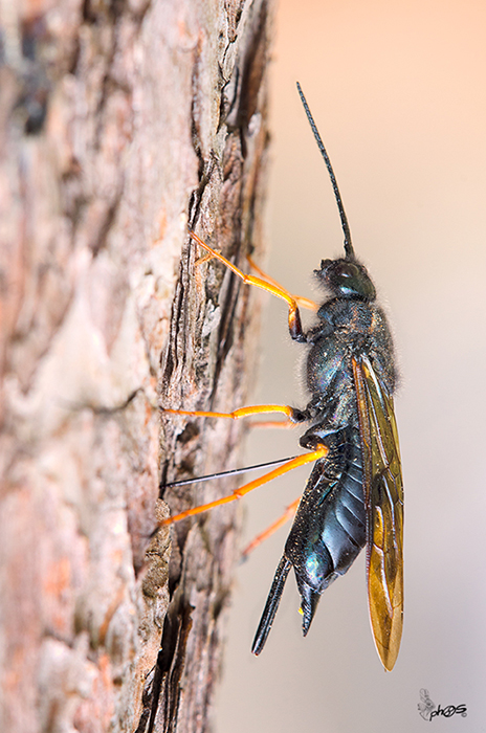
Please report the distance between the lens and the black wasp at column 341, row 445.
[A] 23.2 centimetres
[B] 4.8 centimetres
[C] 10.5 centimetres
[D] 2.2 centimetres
B
